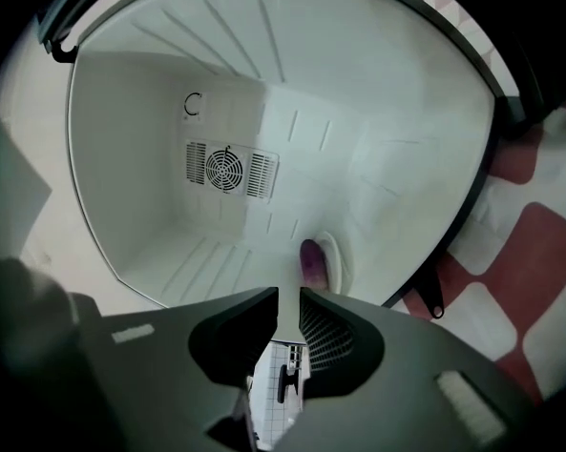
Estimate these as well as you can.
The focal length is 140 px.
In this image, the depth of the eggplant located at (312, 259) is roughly 0.286 m.
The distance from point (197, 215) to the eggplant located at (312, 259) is 0.300 m.
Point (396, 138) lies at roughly 0.140 m from the camera.
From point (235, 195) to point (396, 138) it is 0.309 m.
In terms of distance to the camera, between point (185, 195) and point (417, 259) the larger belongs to point (185, 195).
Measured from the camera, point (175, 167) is 0.271 m away.
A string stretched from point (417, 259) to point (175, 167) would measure 0.440 m.
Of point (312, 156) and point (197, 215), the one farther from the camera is point (197, 215).
